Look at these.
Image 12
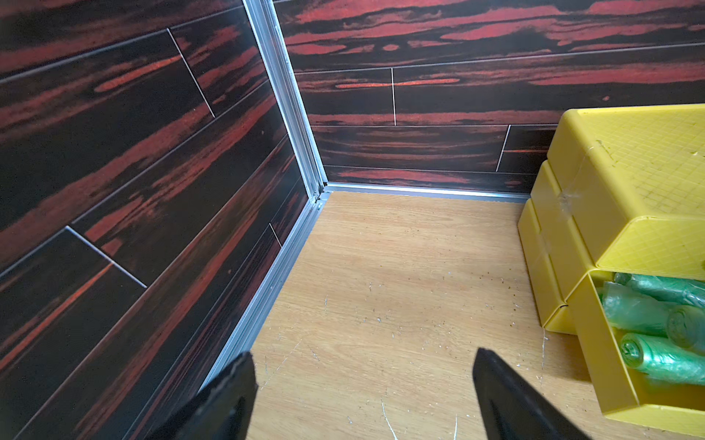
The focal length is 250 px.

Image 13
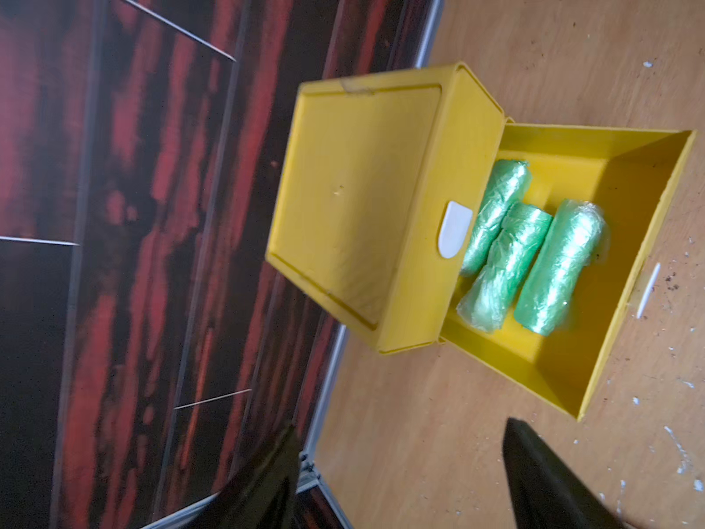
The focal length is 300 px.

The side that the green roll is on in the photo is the right.
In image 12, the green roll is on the right.
